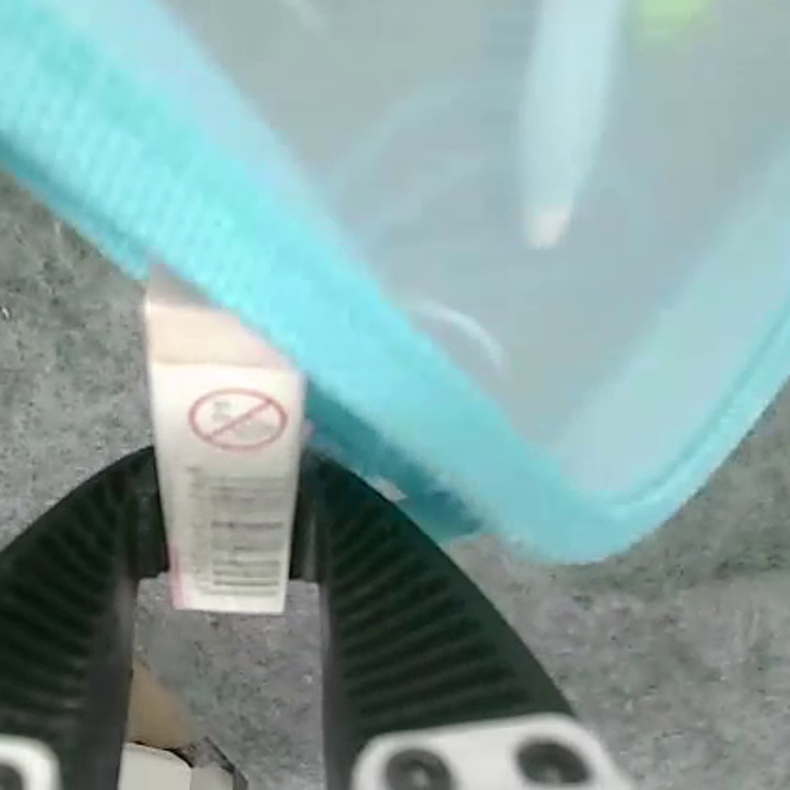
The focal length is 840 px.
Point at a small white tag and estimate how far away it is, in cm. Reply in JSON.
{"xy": [227, 518], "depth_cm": 11.7}
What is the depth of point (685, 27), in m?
0.172
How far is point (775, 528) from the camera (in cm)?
22.7
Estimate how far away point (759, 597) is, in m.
0.238
